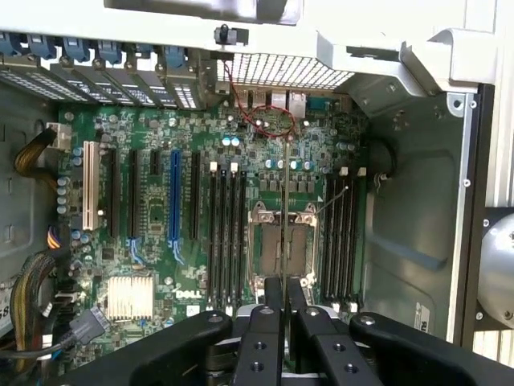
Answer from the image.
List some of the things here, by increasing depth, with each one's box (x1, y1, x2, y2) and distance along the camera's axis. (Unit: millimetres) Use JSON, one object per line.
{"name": "silver round metal part", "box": [360, 315, 375, 326], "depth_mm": 102}
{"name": "green motherboard", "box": [59, 100, 367, 368], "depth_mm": 325}
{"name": "silver round metal part", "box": [478, 214, 514, 329], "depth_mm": 374}

